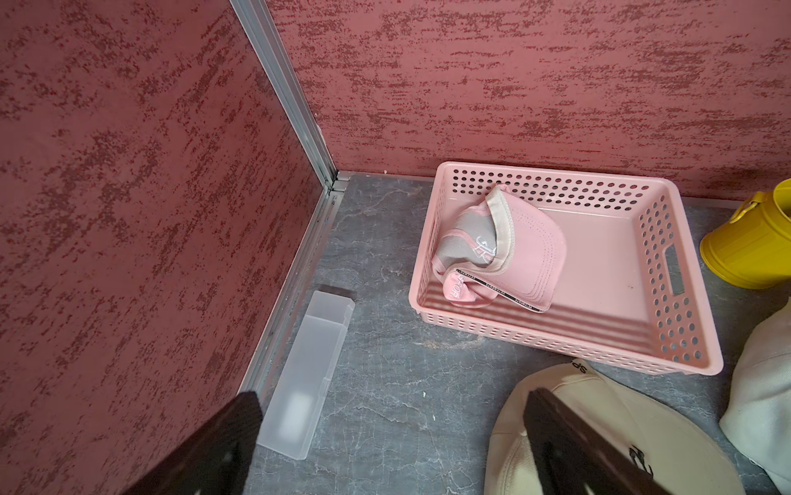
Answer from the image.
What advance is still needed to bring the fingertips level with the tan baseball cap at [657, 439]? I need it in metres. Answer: The tan baseball cap at [657, 439] is 0.13 metres ahead.
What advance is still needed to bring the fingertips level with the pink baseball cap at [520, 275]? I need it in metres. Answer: The pink baseball cap at [520, 275] is 0.30 metres ahead.
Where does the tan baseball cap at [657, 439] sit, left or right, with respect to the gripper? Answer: I'd say right.
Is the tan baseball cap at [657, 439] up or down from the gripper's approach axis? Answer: In the gripper's own frame, pointing straight at the tan baseball cap at [657, 439] requires the gripper to move down.
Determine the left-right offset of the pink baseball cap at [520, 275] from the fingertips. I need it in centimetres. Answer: Probably 20 centimetres right.
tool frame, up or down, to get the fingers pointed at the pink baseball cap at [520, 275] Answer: For pointing at the pink baseball cap at [520, 275], the required vertical shift in the gripper frame is down.
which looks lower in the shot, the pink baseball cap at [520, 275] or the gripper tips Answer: The gripper tips are lower in the shot.
